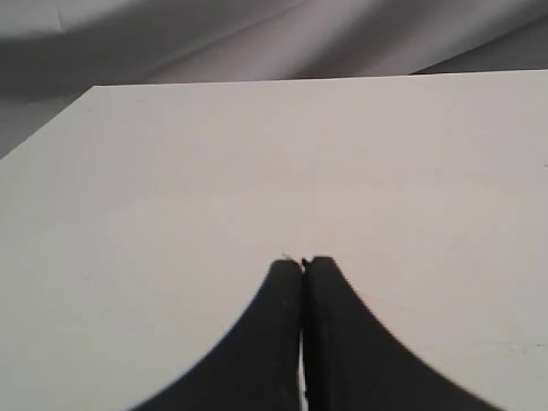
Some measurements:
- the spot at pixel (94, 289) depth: 40.7 cm
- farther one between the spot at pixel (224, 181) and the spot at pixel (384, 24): The spot at pixel (384, 24)
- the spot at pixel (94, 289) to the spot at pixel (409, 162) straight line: 27.2 cm
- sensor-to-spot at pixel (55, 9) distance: 76.5 cm
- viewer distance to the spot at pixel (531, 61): 72.2 cm
